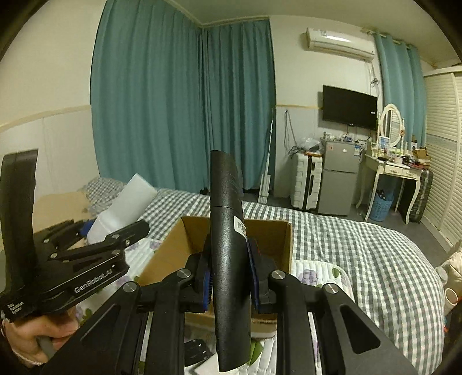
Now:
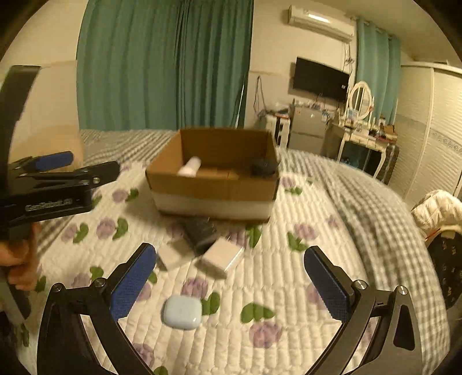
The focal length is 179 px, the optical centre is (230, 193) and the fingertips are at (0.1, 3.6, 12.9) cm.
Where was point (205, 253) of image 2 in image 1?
[197, 367]
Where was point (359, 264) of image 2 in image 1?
out of view
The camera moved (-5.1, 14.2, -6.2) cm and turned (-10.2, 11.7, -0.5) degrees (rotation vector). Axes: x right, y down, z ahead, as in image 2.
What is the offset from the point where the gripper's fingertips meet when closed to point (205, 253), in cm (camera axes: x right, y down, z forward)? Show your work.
In image 1: (197, 367)
Lens distortion: too large to triangulate
Estimated depth ≈ 26.5 cm
Right of the camera ≈ -4.0 cm
Down from the camera ≈ 9.3 cm
From the fingertips = (right, down, depth) - fingertips = (-4.0, 9.3, 26.5) - (0.1, 3.6, 12.9) = (-4.1, 5.7, 13.6) cm
Would the fingertips close on that exact spot? no
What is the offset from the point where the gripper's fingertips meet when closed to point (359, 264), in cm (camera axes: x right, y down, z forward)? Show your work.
In image 1: out of view, so can't triangulate
Estimated depth ≈ 22.0 cm
Right of the camera ≈ 21.2 cm
Down from the camera ≈ 11.6 cm
From the fingertips = (right, down, depth) - fingertips = (21.2, 11.6, 22.0) - (0.1, 3.6, 12.9) = (21.1, 8.0, 9.1) cm
Would the fingertips close on that exact spot? no
